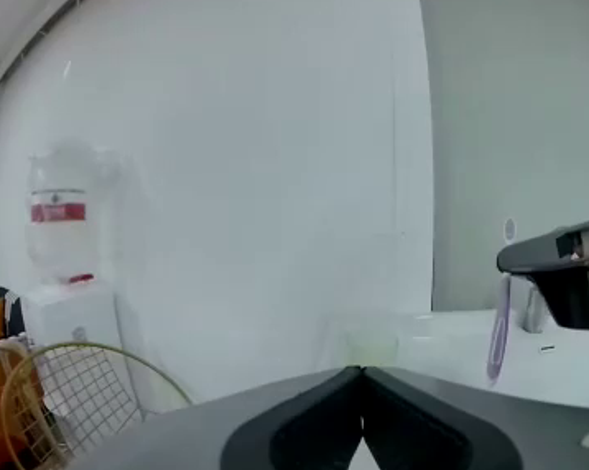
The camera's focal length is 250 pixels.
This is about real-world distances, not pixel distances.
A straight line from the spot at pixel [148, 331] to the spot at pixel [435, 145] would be 113.5 cm long.
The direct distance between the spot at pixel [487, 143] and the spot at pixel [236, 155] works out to 76.2 cm.
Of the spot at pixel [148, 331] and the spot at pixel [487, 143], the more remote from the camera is the spot at pixel [148, 331].
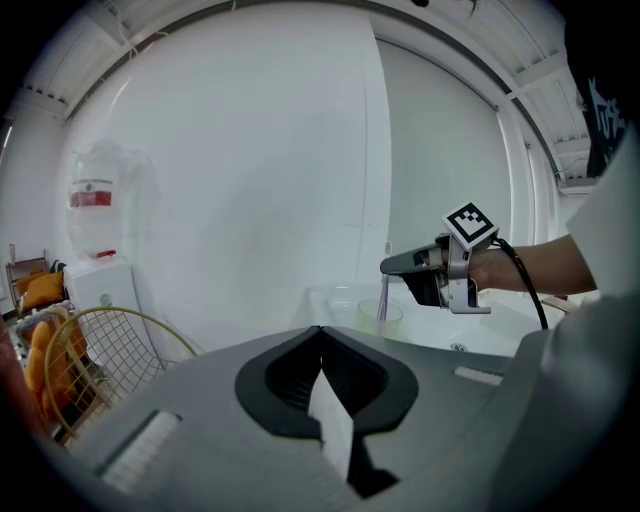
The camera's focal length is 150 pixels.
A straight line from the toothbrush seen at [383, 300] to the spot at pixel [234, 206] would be 48.2 cm long.
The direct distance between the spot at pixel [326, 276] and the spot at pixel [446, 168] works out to 88.8 cm.
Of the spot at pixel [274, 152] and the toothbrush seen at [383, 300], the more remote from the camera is the spot at pixel [274, 152].
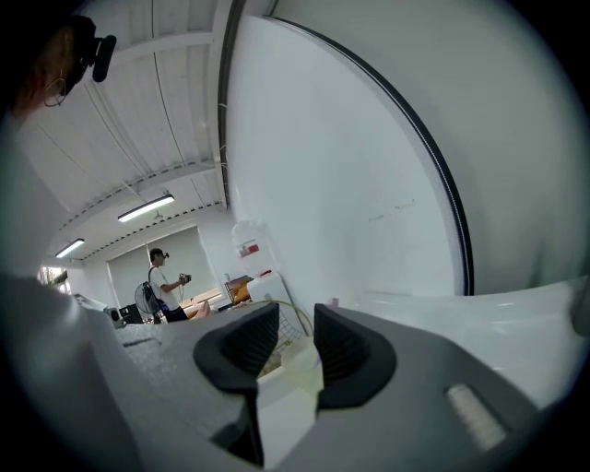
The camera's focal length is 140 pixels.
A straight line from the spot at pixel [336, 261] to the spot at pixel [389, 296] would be 19.8 cm long.
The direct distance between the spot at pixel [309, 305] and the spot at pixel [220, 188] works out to 300.9 cm.
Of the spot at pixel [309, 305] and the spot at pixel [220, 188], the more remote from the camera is the spot at pixel [220, 188].
